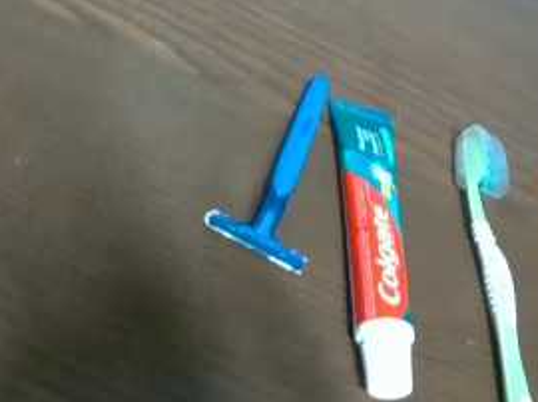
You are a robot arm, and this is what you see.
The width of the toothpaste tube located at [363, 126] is 2.1 centimeters.
